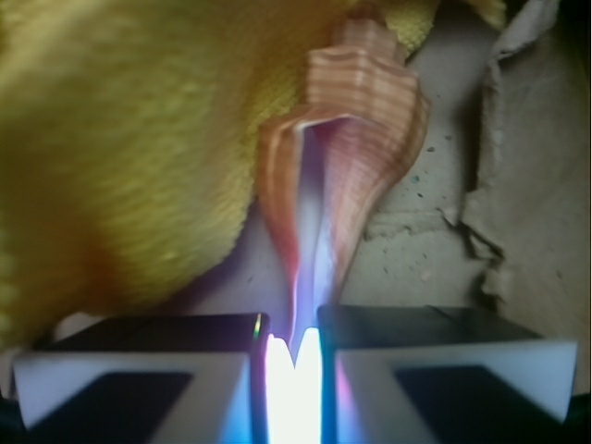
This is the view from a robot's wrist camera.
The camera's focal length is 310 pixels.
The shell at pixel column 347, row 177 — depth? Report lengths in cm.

6.3 cm

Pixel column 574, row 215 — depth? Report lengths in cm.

7.9 cm

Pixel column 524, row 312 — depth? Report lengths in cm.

7.6 cm

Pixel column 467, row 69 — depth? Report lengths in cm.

8.2 cm

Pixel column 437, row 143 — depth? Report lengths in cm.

8.0 cm

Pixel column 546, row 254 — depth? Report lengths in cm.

7.8 cm

